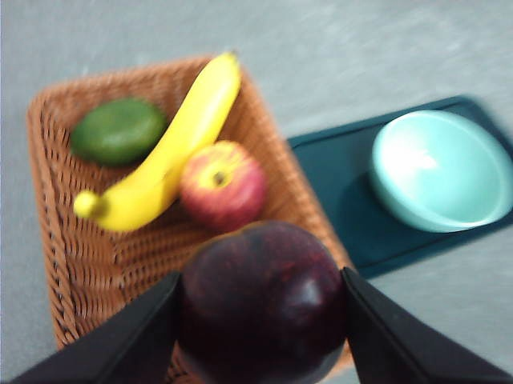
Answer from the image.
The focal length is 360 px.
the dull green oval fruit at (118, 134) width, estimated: 2.2 in
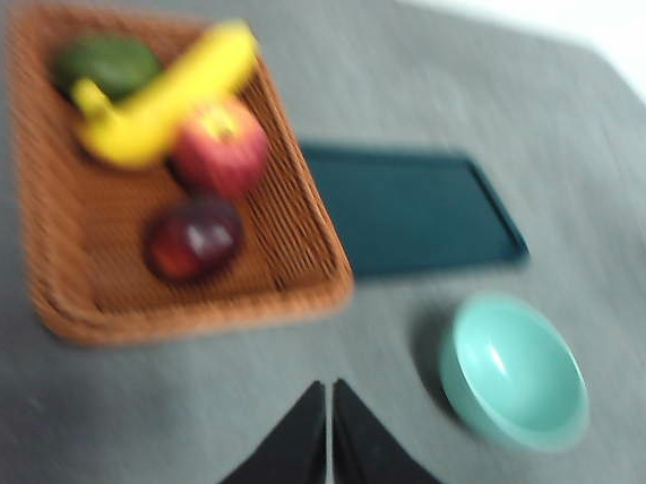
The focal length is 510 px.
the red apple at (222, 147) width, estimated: 2.6 in
